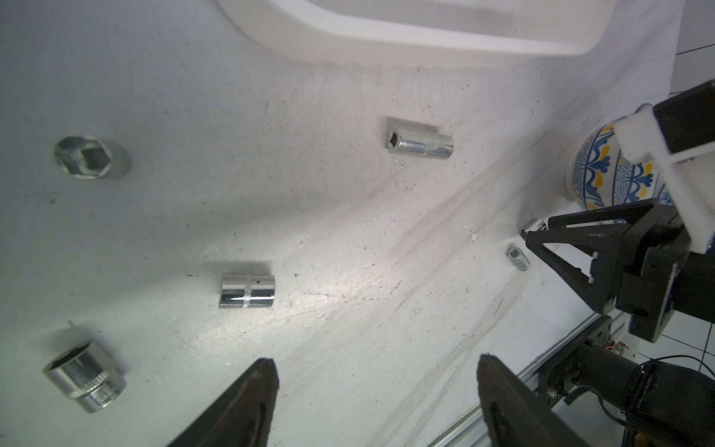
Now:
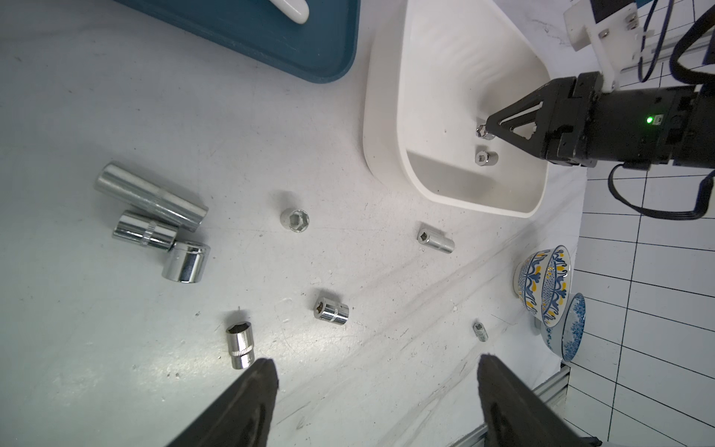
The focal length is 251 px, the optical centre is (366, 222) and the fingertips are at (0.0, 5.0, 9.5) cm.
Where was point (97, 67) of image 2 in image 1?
out of view
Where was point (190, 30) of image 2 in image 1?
out of view
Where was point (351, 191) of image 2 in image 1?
[224, 84]
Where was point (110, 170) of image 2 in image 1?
out of view
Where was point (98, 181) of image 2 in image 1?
out of view
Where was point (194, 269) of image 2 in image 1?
out of view
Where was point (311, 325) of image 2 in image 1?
[226, 315]
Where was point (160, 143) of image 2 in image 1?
out of view
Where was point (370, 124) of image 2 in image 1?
out of view
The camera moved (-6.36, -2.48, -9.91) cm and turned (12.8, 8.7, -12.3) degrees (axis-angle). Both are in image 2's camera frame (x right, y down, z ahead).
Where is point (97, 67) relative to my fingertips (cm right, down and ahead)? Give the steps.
In image 1: out of view, so can't triangulate
Depth ≈ 12.8 cm
Right of the camera ≈ -13.7 cm
Down from the camera ≈ -7.4 cm
Offset = (right, down, depth) - fingertips = (-13.7, -7.4, 12.8) - (0.0, 5.0, 9.5) = (-13.7, -12.4, 3.3) cm
Would the fingertips close on that exact spot? no
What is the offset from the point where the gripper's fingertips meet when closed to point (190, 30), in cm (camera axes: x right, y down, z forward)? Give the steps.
In image 1: out of view, so can't triangulate
Depth ≈ 14.0 cm
Right of the camera ≈ -9.9 cm
Down from the camera ≈ -10.1 cm
Offset = (right, down, depth) - fingertips = (-9.9, -10.1, 14.0) - (0.0, 5.0, 9.5) = (-9.9, -15.1, 4.5) cm
Would the fingertips close on that exact spot? no
